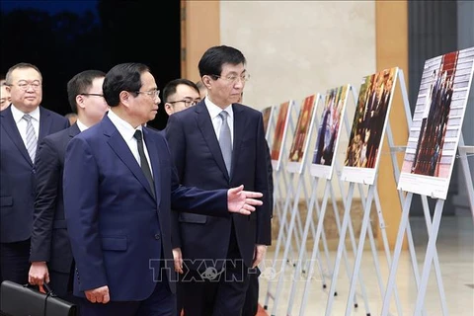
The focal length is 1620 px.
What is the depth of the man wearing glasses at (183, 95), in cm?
1172.5
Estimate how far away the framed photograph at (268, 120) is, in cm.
1797.1
